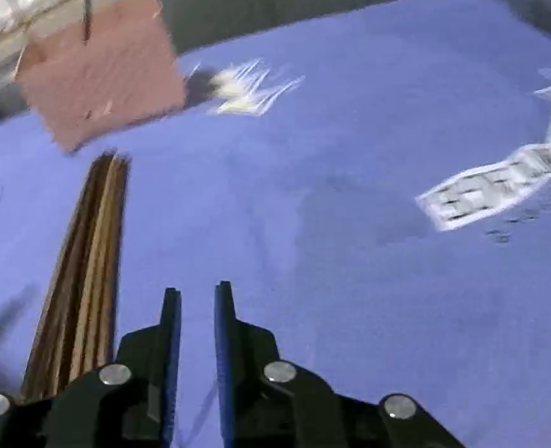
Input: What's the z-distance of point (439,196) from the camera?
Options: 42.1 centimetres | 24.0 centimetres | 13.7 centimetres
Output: 24.0 centimetres
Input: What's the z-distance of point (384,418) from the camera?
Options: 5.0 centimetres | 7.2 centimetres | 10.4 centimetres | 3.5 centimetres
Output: 7.2 centimetres
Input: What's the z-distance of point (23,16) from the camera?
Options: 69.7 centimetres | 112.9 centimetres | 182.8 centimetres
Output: 69.7 centimetres
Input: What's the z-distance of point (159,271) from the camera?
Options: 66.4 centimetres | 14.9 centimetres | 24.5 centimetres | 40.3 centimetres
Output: 24.5 centimetres
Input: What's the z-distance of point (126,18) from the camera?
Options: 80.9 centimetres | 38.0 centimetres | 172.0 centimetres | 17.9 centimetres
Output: 38.0 centimetres
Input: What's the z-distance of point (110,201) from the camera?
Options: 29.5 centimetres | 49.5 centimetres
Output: 29.5 centimetres
